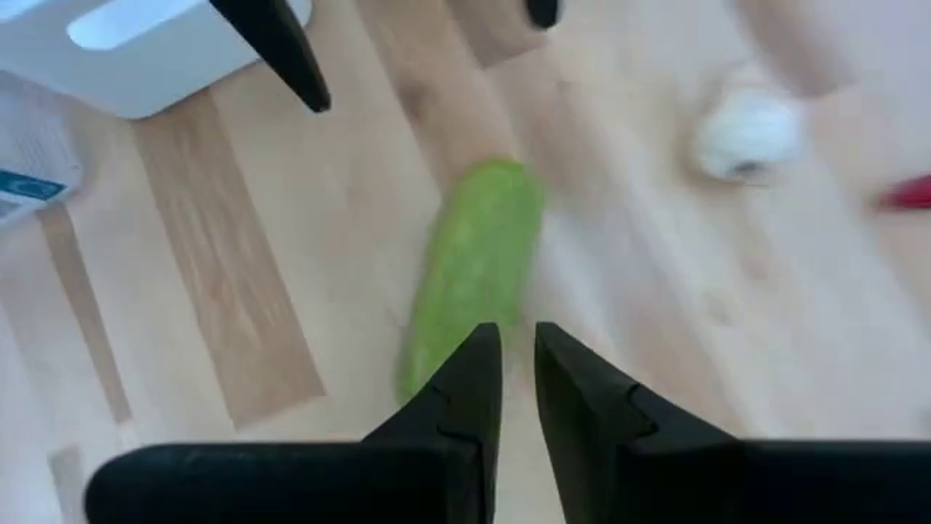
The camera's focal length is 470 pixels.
Width of the whitish garlic bulb greater than 61 millimetres? -> no
How far is the whitish garlic bulb from me, looking through this camera? (in mm) No need to be exact. Don't use digits. -> one hundred ninety-one millimetres
